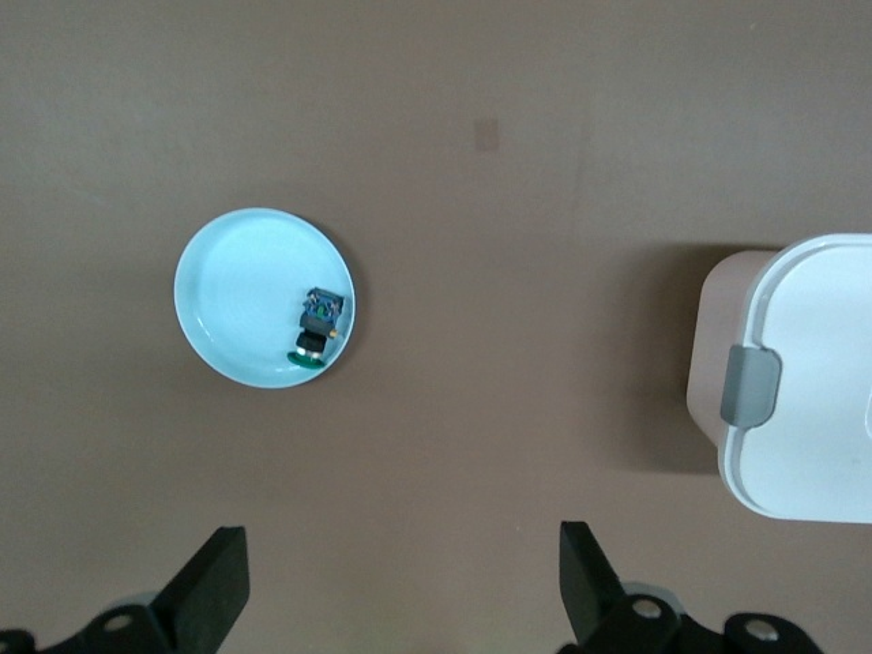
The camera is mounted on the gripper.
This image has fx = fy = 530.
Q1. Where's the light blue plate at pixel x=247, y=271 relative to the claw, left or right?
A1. My answer: left.

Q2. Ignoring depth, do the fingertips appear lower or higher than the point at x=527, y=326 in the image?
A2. The fingertips are lower in the image.

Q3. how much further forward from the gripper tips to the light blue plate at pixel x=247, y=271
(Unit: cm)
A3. Something like 39.0 cm.

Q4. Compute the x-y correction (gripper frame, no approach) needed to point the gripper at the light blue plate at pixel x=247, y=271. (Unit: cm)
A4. You'd move 19.0 cm to the left and 9.1 cm up.

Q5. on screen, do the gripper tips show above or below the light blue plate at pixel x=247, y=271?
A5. The gripper tips appear below the light blue plate at pixel x=247, y=271 in the picture.

